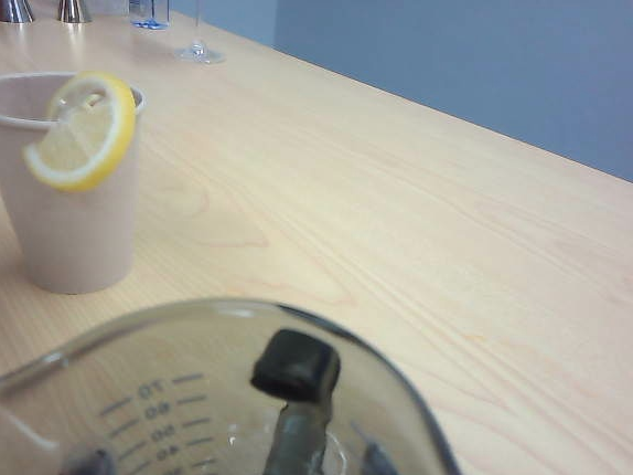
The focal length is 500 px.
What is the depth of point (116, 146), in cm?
19.3
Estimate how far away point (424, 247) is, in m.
0.335
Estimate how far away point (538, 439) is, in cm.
21.3
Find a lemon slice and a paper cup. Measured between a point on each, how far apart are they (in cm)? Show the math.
Lemon slice: pixel (93, 107), depth ≈ 19.7 cm
Paper cup: pixel (75, 234), depth ≈ 23.4 cm
Offset in the image plane ≈ 5.3 cm
Depth offset = 23.4 - 19.7 = 3.7 cm
Total distance = √(offset in the image plane² + depth offset²) = √(5.3² + 3.7²) = 6.5 cm
